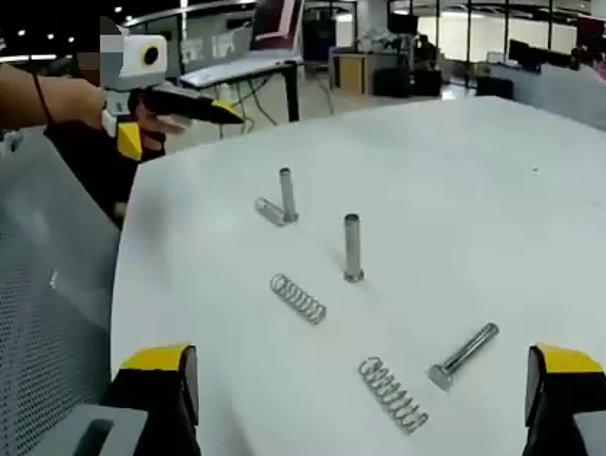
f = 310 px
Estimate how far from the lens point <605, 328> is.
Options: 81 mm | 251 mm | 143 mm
143 mm
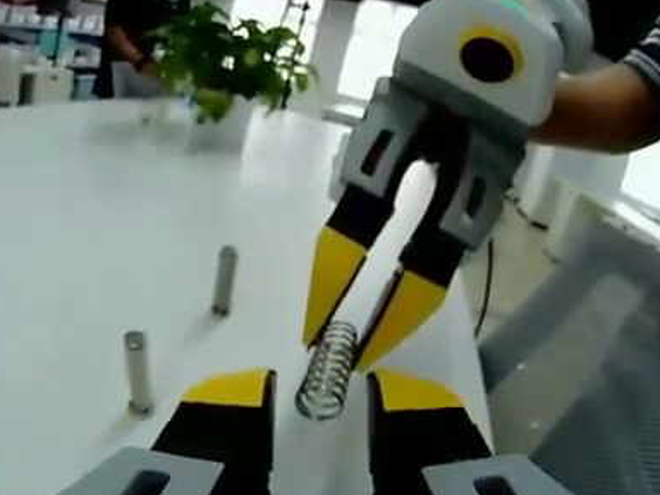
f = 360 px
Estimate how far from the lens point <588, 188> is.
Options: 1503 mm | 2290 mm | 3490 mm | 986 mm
3490 mm
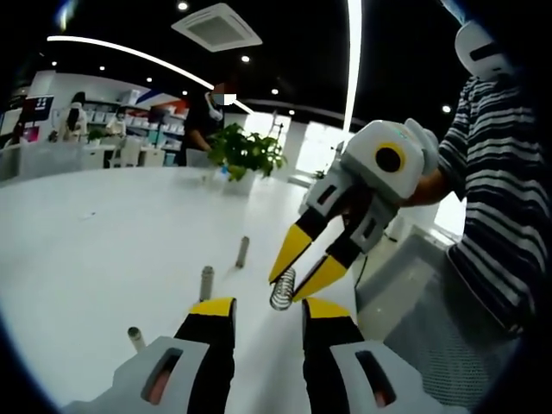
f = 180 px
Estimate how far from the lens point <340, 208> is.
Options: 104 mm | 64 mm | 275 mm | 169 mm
169 mm
